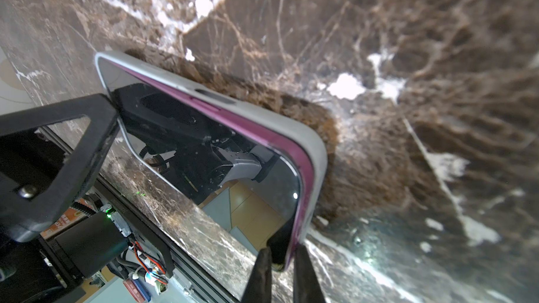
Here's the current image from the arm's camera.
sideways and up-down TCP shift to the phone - Left by 1.7 cm, up by 4.5 cm
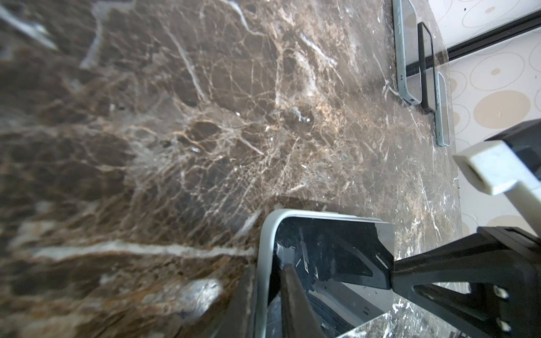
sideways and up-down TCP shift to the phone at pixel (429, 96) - Right by 29.8 cm, up by 4.3 cm
